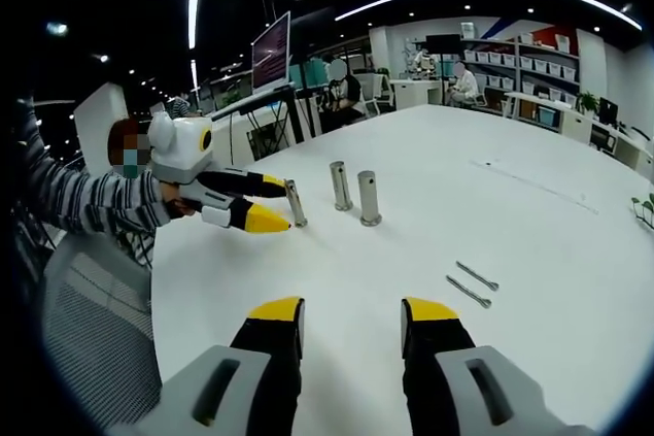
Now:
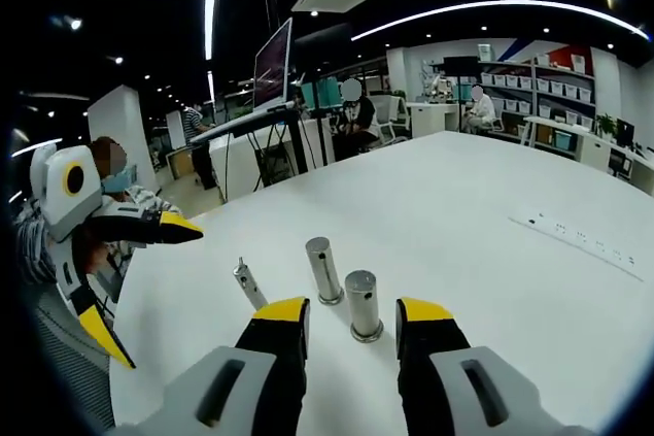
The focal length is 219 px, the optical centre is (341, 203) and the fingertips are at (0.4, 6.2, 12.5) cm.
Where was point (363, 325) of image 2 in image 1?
[368, 210]
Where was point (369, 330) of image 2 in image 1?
[372, 216]
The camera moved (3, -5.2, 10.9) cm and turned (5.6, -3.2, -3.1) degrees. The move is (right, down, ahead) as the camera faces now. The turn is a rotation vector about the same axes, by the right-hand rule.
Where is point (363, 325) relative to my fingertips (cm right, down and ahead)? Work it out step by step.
Match in image 1: (368, 210)
Lens distortion: too large to triangulate
Estimated depth ~ 13.7 cm
Right of the camera ~ 1.5 cm
Down from the camera ~ 8.6 cm
Offset = (right, down, depth) - fingertips = (1.5, 8.6, 13.7) - (0.4, 6.2, 12.5) = (1.1, 2.4, 1.2) cm
Between the fingers? no
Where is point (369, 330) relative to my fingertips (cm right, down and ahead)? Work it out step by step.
Match in image 1: (372, 216)
Lens distortion: too large to triangulate
Estimated depth ~ 14.1 cm
Right of the camera ~ 2.1 cm
Down from the camera ~ 9.3 cm
Offset = (right, down, depth) - fingertips = (2.1, 9.3, 14.1) - (0.4, 6.2, 12.5) = (1.7, 3.1, 1.6) cm
Between the fingers? no
